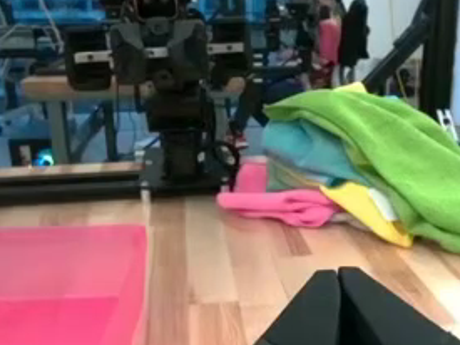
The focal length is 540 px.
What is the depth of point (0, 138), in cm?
382.5
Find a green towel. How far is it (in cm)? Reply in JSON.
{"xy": [459, 208], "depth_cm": 56.7}
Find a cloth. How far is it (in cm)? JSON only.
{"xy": [300, 208], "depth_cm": 65.0}
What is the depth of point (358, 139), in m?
0.628
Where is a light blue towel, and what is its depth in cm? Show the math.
Position in the image: (303, 144)
Edges: (308, 175), (328, 132)
Size in pixels = √((328 − 308)² + (175 − 132)²) = 47 px
Actual size ≈ 5.7 cm
Depth = focal length × actual size ÷ size in pixels = 540 × 5.7 ÷ 47 = 65.5 cm
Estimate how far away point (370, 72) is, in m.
0.764
